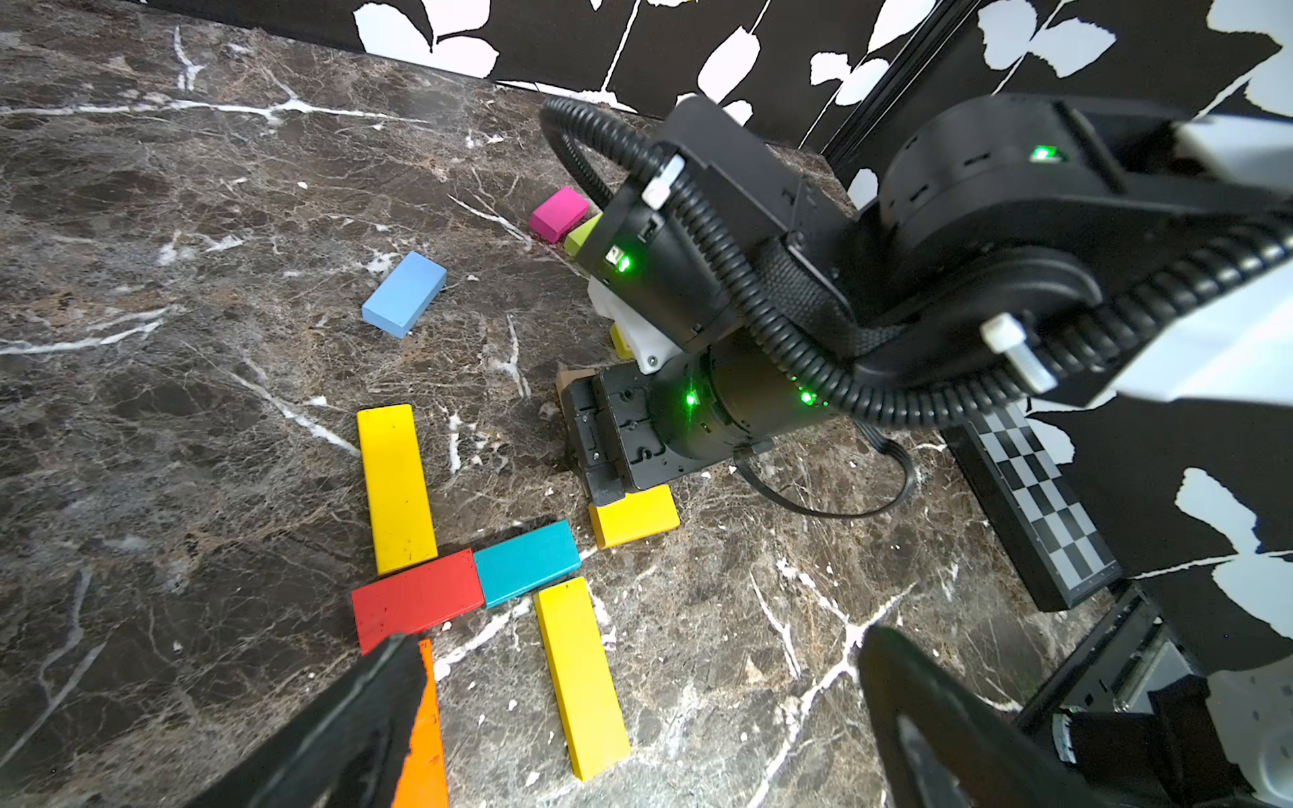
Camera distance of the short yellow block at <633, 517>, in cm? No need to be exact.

31 cm or so.

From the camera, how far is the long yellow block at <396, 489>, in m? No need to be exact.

I'd say 0.26 m.

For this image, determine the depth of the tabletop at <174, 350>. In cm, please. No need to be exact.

26 cm from the camera.

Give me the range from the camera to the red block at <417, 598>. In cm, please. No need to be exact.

Around 24 cm.

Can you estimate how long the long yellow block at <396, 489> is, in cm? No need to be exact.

About 9 cm, I think.

